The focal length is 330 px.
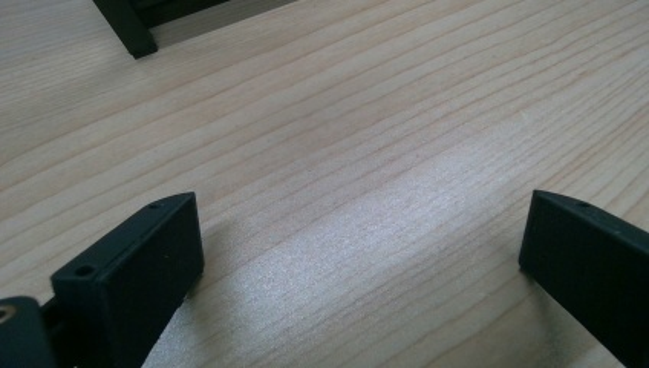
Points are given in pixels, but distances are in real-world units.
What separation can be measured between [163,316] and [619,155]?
158 mm

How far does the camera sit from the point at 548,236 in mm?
77

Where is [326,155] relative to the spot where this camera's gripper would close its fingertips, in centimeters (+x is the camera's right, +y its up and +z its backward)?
(-0.9, 1.8, -1.0)

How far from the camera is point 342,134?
128 mm

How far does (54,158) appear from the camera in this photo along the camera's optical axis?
0.408ft

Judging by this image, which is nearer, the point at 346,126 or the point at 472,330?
the point at 472,330

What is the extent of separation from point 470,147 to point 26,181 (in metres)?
0.164

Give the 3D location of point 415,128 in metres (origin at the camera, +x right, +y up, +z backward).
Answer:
(0.035, 0.022, -0.129)

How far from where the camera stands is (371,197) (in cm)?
11.6

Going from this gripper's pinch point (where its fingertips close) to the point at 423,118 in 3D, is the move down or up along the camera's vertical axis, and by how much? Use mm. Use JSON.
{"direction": "up", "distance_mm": 33}

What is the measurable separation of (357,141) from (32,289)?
0.116 meters

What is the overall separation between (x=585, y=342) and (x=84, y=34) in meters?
0.229

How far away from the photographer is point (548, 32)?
0.154m

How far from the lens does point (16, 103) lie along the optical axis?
137 millimetres

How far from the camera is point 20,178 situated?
0.121 m

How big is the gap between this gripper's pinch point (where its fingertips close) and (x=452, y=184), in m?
0.036

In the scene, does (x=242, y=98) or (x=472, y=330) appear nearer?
(x=472, y=330)

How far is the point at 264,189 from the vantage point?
0.117 metres

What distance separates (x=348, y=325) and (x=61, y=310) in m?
0.068

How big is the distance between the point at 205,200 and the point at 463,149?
9.5 centimetres

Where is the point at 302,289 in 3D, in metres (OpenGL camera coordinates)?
(-0.007, -0.032, -0.101)

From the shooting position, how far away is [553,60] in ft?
0.477

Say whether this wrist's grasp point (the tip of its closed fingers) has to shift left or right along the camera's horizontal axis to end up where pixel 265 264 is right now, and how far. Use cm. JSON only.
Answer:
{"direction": "left", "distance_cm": 2.8}

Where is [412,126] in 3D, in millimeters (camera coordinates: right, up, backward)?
(34, 23, -129)

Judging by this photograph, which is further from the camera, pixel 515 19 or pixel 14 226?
pixel 515 19
